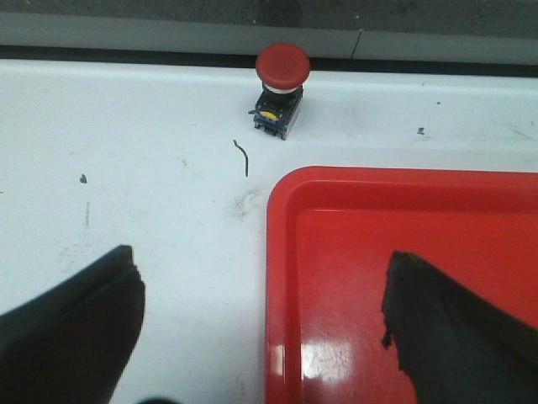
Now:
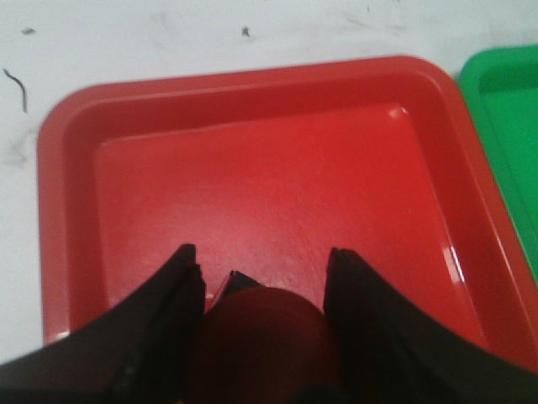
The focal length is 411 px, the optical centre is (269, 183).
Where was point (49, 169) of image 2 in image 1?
[275, 230]
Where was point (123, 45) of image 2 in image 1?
[322, 131]
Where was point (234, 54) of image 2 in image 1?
[411, 149]
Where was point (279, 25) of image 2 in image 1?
[451, 129]
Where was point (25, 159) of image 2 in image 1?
[244, 214]
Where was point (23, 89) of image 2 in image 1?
[246, 157]
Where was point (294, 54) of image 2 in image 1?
[464, 156]
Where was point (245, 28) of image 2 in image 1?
[421, 127]
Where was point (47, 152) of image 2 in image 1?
[275, 217]
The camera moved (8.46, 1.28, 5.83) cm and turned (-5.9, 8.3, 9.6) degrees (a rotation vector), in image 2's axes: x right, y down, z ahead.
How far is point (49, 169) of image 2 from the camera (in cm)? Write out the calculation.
Same point in image 1: (275, 230)
Lens distortion: small
Corrected for the turn = (275, 230) rotated by (5.9, -8.3, -9.6) degrees = (220, 191)
Shift in x = 220 − 49 = 171 px
Pixels from centre = 220 − 269 = -49 px
Depth = (focal length × move right − pixels from centre × move ahead) / shift = (411 × 8.46 − (-49) × 5.83) / 171 = (3477.06 − (-285.67)) / 171 = 3762.73 / 171 = 22.0 cm
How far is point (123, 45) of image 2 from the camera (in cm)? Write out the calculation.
Same point in image 1: (322, 131)
Lens distortion: small
Corrected for the turn = (322, 131) rotated by (5.9, -8.3, -9.6) degrees = (250, 85)
Shift in x = 250 − 123 = 127 px
Pixels from centre = 250 − 269 = -19 px
Depth = (focal length × move right − pixels from centre × move ahead) / shift = (411 × 8.46 − (-19) × 5.83) / 127 = (3477.06 − (-110.77)) / 127 = 3587.83 / 127 = 28.3 cm
